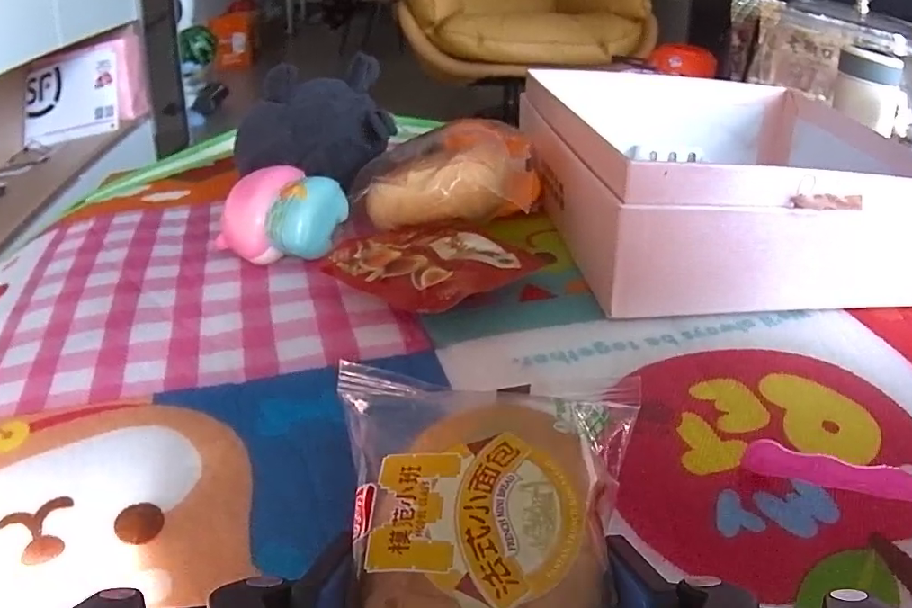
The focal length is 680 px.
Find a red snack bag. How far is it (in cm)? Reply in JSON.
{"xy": [420, 269], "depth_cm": 27.1}
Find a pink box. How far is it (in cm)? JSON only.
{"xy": [735, 228], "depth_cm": 25.4}
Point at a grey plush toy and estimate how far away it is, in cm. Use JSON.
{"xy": [325, 123], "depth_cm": 32.5}
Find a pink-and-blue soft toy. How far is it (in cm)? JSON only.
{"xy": [280, 212], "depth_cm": 28.5}
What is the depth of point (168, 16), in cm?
195.8
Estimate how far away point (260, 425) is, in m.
0.217
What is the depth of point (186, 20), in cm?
228.0
